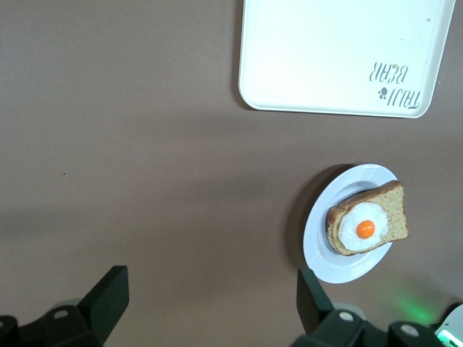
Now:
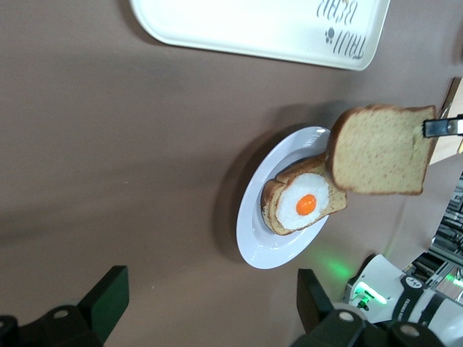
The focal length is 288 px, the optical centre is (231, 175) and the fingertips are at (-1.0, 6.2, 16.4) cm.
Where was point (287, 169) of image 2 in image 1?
[348, 199]
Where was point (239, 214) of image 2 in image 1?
[305, 231]
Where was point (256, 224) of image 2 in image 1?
[321, 242]
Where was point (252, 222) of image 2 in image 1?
[317, 240]
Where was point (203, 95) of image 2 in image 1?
[281, 140]
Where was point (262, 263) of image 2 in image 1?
[326, 277]
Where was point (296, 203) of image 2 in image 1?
[356, 227]
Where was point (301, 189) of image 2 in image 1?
[361, 215]
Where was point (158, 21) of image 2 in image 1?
[254, 95]
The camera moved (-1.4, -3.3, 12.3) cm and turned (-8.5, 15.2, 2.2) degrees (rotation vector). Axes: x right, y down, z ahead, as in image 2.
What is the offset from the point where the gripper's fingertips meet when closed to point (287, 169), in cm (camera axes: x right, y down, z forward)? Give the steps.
Match in image 1: (348, 199)
Lens distortion: small
With the camera's turn undone = (348, 199) rotated by (8.5, -15.2, -2.2) degrees = (266, 153)
Disparity in x = 266 - 287 = -21 px
Pixels from centre = 266 - 231 = 35 px
Depth = (focal length × move right - pixels from centre × move ahead) / disparity = (288 × (-1.4) - 35 × 12.3) / (-21) = (-403.2 - 430.5) / (-21) = -833.7 / (-21) = 39.7 cm
Right of the camera = (x - centre x) × depth / focal length = (287 - 231) × 39.7 / 288 = 7.7 cm
Down from the camera = (y - centre y) × depth / focal length = (169 - 175) × 39.7 / 288 = -0.8 cm
Offset = (right, down, depth) - fingertips = (7.7, -0.8, 39.7) - (-1.0, 6.2, 16.4) = (8.7, -7.0, 23.3) cm
Would closing now pinch that exact spot? no
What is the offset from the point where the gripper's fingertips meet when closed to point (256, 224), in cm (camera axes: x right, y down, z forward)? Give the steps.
Match in image 1: (321, 242)
Lens distortion: small
With the camera's turn undone = (321, 242) rotated by (8.5, -15.2, -2.2) degrees = (242, 194)
Disparity in y = 194 - 224 = -30 px
Pixels from centre = 194 - 175 = 19 px
Depth = (focal length × move down - pixels from centre × move ahead) / disparity = (288 × (-3.3) - 19 × 12.3) / (-30) = (-950.4 - 233.7) / (-30) = -1184.1 / (-30) = 39.5 cm
Right of the camera = (x - centre x) × depth / focal length = (256 - 231) × 39.5 / 288 = 3.4 cm
Down from the camera = (y - centre y) × depth / focal length = (224 - 175) × 39.5 / 288 = 6.7 cm
Offset = (right, down, depth) - fingertips = (3.4, 6.7, 39.5) - (-1.0, 6.2, 16.4) = (4.4, 0.5, 23.1) cm
Would closing now pinch that exact spot? no
